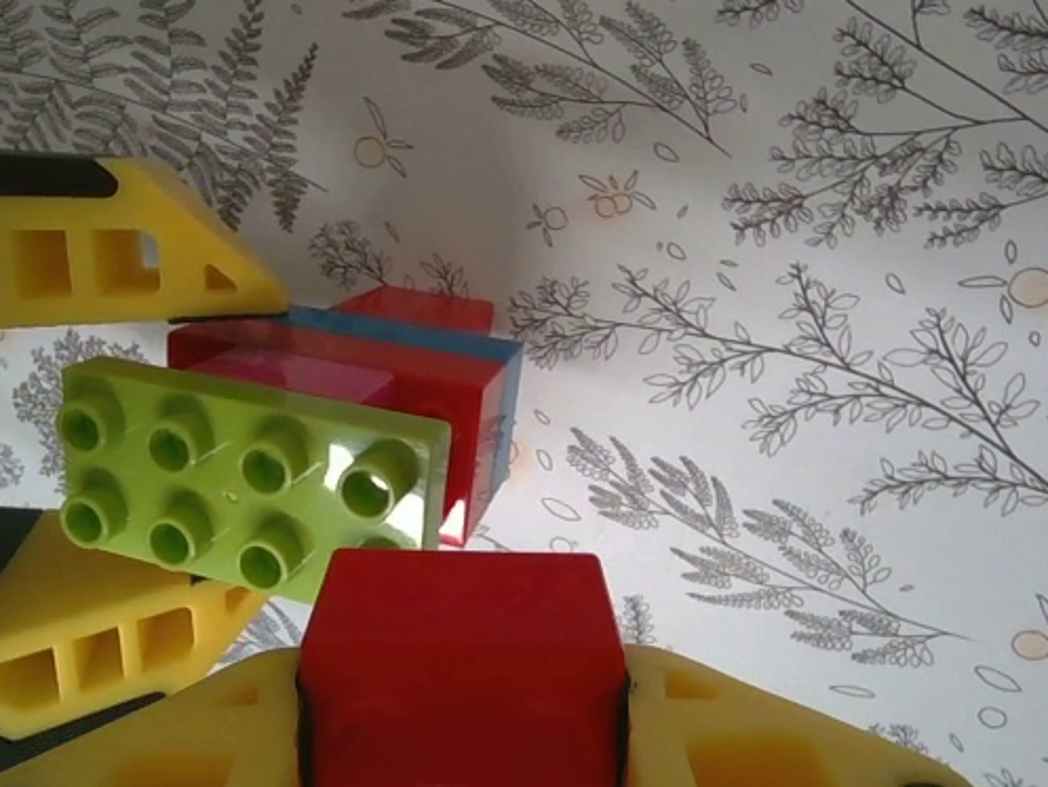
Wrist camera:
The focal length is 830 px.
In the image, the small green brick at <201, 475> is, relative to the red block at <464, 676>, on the left.
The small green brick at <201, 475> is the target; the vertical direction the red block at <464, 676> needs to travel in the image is up.
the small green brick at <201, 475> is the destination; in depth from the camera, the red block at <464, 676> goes farther
